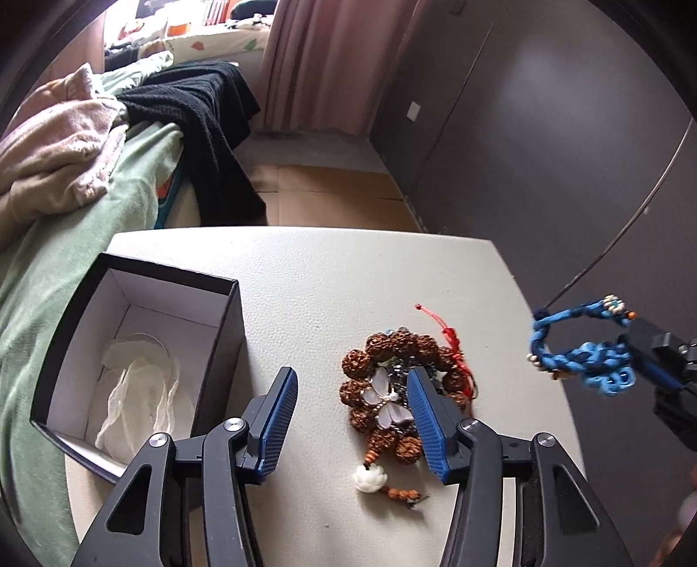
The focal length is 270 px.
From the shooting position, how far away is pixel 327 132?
4.275 ft

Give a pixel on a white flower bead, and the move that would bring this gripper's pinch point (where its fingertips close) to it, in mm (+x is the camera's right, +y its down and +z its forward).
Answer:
[369, 478], offset (11, 63, -3)

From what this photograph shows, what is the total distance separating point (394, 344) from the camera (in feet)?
0.538

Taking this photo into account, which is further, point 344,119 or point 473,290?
point 344,119

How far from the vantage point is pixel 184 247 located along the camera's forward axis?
0.636 feet

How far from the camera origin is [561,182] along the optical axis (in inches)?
17.01

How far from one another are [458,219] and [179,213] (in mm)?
806

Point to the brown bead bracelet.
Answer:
(370, 362)

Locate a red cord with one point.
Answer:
(449, 336)

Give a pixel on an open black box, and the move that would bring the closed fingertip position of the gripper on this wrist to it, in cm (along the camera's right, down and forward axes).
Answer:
[227, 332], offset (-5.9, -2.1, -1.1)

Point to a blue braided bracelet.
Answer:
(580, 349)

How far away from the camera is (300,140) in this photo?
4.086ft

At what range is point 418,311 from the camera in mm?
218

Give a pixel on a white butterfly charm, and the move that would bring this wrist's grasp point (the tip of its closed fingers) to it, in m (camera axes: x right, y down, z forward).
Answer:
(388, 399), offset (0.022, 0.022, 0.019)

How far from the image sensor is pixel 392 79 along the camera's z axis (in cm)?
105.8

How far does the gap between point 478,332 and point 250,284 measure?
196 mm

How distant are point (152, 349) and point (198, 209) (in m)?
0.578

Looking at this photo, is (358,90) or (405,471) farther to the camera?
(358,90)

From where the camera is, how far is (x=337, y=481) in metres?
0.133

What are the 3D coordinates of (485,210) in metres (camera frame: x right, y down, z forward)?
(0.401, -0.274, 0.694)

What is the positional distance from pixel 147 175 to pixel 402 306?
0.385 m

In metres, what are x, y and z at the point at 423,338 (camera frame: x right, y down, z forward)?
(0.048, 0.023, 0.172)

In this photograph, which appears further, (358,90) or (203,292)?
(358,90)
